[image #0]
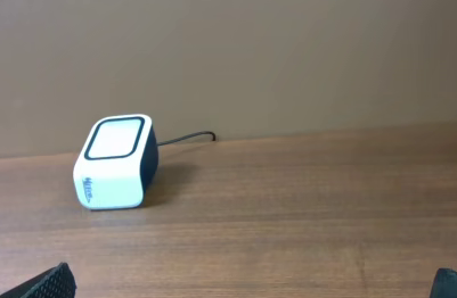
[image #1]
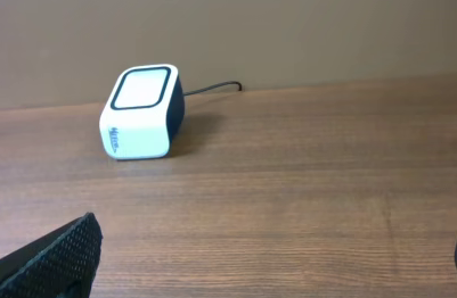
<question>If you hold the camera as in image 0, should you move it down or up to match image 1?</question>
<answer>down</answer>
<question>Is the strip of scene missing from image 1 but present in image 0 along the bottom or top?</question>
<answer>top</answer>
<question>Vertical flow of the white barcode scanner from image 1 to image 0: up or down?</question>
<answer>down</answer>
